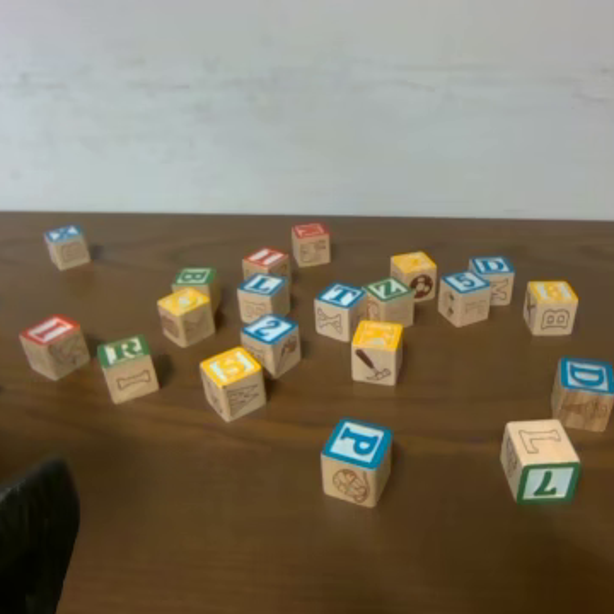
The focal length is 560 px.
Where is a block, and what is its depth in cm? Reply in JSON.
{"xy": [355, 457], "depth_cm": 28.3}
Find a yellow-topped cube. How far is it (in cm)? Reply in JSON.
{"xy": [377, 340], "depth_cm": 36.8}
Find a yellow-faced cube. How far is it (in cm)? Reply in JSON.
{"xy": [234, 381], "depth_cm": 33.7}
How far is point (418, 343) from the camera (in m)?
0.417
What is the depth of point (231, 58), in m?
0.550
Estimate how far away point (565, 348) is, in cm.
40.7
